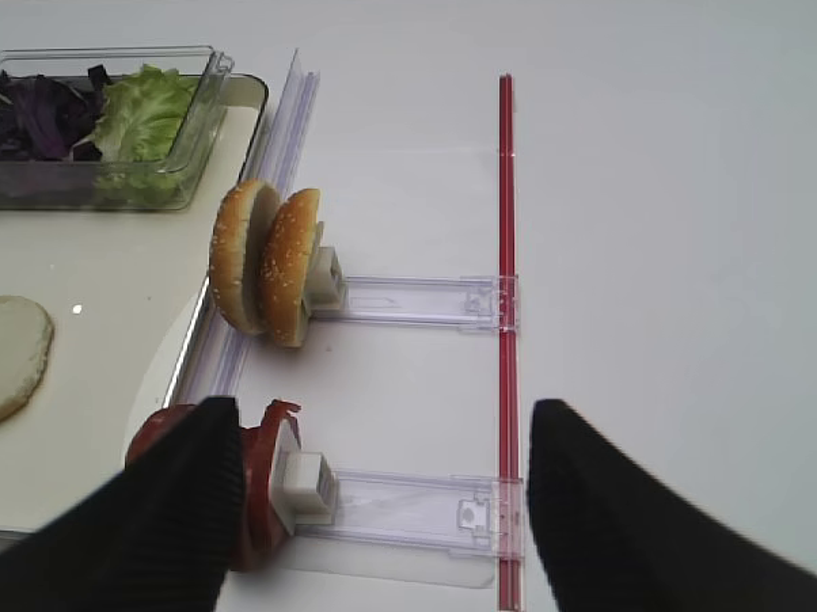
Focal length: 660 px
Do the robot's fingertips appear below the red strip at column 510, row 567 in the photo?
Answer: no
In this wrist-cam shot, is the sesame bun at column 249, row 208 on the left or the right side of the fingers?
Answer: left
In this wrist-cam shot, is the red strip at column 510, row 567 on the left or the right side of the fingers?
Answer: right
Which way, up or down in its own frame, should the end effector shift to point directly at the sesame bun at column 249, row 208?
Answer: down
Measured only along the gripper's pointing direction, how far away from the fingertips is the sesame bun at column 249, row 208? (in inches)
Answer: 9.3 in
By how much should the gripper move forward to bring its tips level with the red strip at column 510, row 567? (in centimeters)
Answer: 14.3 cm
